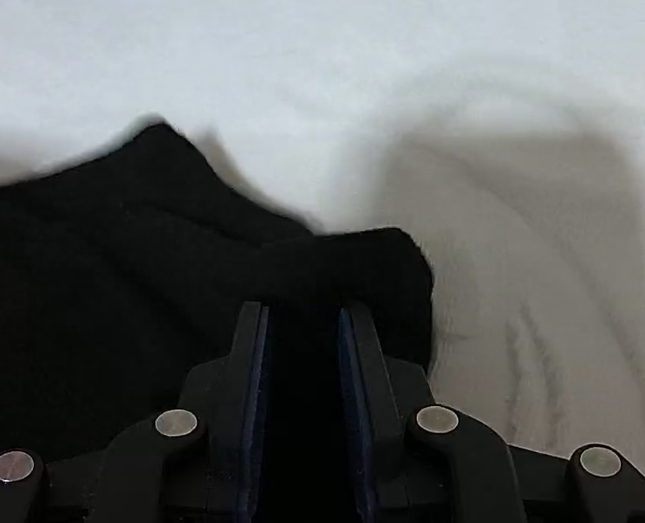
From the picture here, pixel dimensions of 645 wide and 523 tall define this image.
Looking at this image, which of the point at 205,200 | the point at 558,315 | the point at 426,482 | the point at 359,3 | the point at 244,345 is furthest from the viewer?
the point at 359,3

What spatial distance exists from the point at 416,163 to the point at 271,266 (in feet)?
0.177

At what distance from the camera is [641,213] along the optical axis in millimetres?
131

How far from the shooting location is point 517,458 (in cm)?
7.7

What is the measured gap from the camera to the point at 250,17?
225mm

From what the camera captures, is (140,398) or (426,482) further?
(140,398)

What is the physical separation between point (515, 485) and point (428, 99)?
0.451 feet

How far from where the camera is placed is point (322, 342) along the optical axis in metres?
0.133

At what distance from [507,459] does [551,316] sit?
0.064 m

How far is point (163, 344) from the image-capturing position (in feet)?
0.476

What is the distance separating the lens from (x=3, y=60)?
272 mm

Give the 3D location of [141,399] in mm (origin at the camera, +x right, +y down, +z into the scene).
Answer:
(-49, 39, 137)

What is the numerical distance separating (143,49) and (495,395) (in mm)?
216

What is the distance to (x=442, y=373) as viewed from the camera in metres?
0.124

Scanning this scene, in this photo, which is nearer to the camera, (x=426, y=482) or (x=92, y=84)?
(x=426, y=482)

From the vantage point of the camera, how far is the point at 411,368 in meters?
0.094

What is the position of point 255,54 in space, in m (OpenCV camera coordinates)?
(-0.028, -0.086, 0.207)

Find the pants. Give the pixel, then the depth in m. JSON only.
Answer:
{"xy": [95, 298], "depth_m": 0.156}
